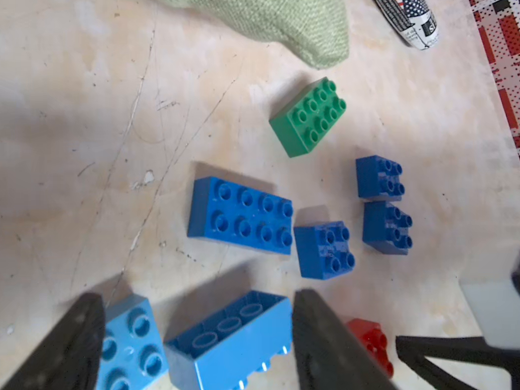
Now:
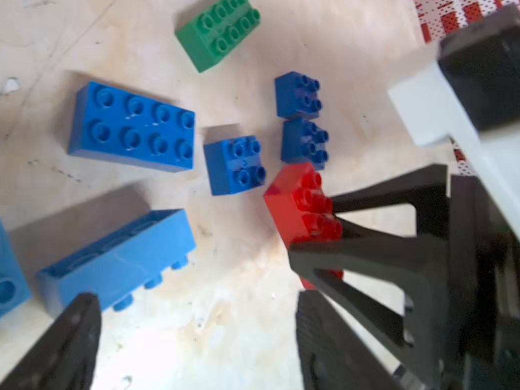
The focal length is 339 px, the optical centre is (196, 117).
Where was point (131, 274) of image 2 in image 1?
[248, 359]
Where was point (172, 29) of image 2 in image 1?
[267, 118]
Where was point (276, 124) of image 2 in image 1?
[357, 205]
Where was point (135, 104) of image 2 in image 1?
[246, 196]
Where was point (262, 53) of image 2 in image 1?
[342, 134]
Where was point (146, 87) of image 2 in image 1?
[247, 173]
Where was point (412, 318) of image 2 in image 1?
out of view
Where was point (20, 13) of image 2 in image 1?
[155, 115]
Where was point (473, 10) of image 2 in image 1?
out of view
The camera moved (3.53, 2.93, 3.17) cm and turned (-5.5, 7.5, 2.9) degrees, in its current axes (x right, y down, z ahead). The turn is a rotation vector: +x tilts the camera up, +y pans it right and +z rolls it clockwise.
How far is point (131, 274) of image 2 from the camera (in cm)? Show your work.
Same point in image 1: (248, 359)
Lens distortion: small, but non-square pixels can throw off triangulation
Depth by eye: about 14.3 cm
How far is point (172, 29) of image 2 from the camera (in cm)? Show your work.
Same point in image 1: (267, 118)
Lens distortion: small, but non-square pixels can throw off triangulation
Depth by eye: about 22.7 cm
